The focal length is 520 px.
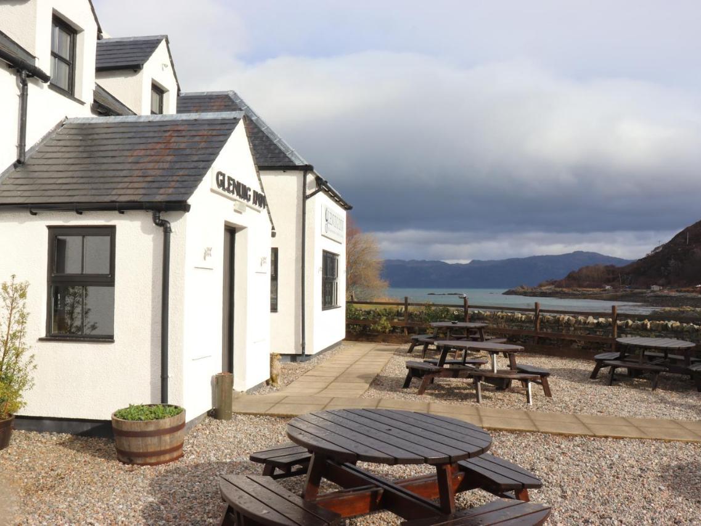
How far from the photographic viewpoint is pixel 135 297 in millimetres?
5961

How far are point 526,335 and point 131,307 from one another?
36.7ft

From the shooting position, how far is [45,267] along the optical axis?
6164 millimetres

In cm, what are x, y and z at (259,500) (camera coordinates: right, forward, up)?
(-55, 315, -143)

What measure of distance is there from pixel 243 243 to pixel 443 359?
377 centimetres

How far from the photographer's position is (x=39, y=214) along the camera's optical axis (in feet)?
20.3

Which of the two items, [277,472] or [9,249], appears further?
[9,249]

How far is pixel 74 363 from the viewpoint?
601 centimetres

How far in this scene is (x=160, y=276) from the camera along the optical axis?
19.4 ft

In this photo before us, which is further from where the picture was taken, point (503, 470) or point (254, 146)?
point (254, 146)

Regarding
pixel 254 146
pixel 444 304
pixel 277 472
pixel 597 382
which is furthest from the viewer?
pixel 444 304

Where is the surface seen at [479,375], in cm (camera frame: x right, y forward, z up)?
(198, 796, -172)

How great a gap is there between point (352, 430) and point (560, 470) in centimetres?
253

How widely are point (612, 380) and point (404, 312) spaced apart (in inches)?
281

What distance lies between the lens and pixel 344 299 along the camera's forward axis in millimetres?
15542

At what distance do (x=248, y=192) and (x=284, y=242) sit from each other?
4.29 metres

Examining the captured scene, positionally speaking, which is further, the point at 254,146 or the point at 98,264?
the point at 254,146

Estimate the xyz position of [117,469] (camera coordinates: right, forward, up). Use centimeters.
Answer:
(-213, 485, -189)

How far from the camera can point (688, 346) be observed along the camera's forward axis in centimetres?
925

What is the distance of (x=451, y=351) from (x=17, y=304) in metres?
9.67

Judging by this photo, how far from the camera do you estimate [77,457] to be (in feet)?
17.1

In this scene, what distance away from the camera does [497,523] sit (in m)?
2.95

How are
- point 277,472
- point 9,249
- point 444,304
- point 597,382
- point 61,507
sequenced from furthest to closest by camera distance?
point 444,304 > point 597,382 > point 9,249 > point 277,472 > point 61,507
